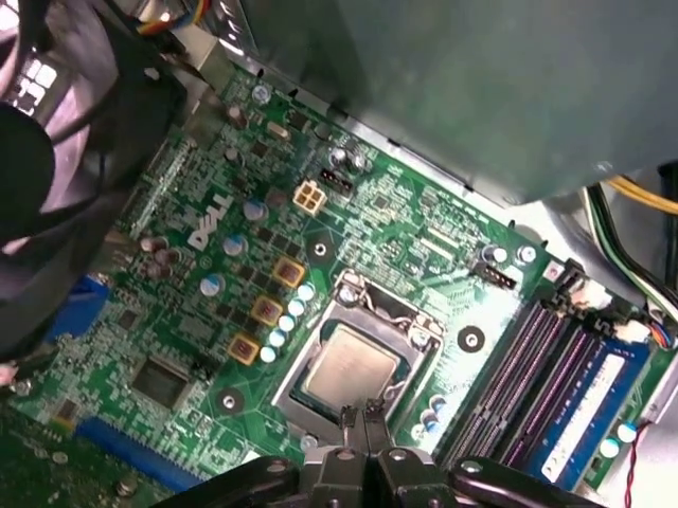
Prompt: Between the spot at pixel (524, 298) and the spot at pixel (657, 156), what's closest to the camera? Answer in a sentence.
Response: Of the spot at pixel (524, 298) and the spot at pixel (657, 156), the lower depth value goes to the spot at pixel (657, 156).

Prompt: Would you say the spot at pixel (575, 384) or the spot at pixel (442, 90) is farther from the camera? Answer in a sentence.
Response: When the spot at pixel (575, 384) and the spot at pixel (442, 90) are compared by camera distance, the farther is the spot at pixel (575, 384).

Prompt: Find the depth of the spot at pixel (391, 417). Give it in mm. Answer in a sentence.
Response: In camera coordinates, the spot at pixel (391, 417) has a depth of 176 millimeters.

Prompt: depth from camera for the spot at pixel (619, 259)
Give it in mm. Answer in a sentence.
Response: The spot at pixel (619, 259) has a depth from the camera of 174 millimeters.

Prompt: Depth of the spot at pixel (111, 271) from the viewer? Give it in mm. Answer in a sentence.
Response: The depth of the spot at pixel (111, 271) is 176 millimeters.

